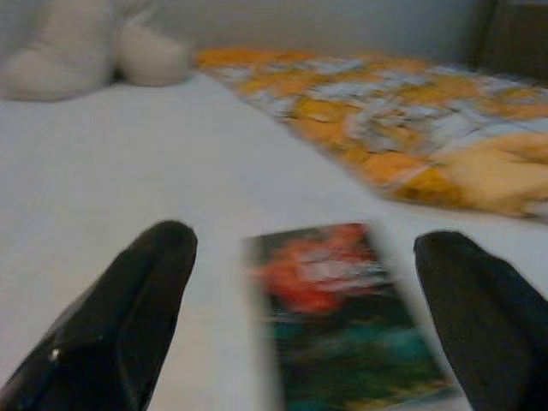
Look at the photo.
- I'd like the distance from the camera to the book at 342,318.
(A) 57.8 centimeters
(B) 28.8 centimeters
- B
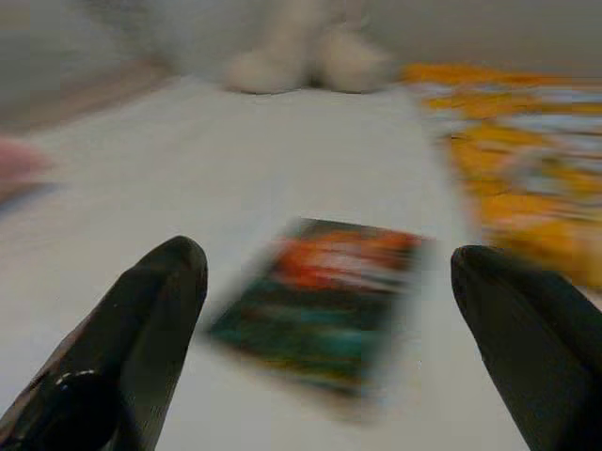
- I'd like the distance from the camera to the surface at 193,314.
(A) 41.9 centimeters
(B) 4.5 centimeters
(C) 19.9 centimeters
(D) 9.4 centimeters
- D
